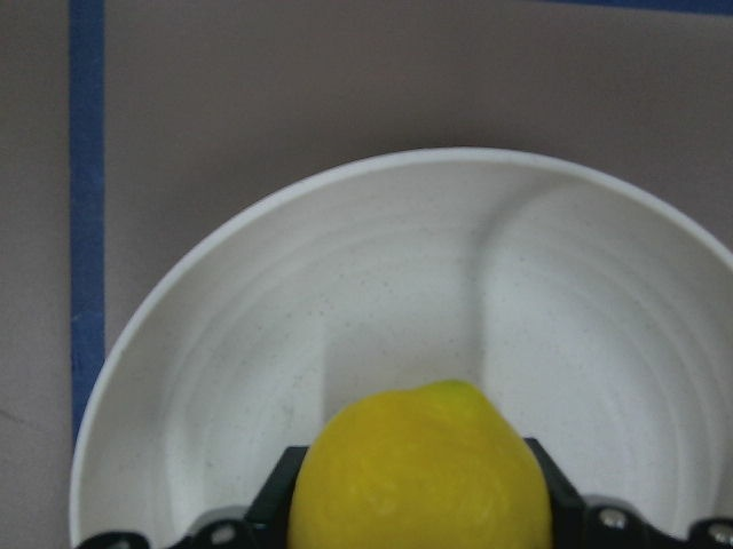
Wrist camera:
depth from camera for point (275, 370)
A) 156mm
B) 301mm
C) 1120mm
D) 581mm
A
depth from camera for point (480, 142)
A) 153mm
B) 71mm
A
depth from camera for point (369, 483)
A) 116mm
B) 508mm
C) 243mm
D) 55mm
A
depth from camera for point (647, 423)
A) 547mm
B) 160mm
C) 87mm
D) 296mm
B
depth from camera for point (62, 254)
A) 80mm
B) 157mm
B
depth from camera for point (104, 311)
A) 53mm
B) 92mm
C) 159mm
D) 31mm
C
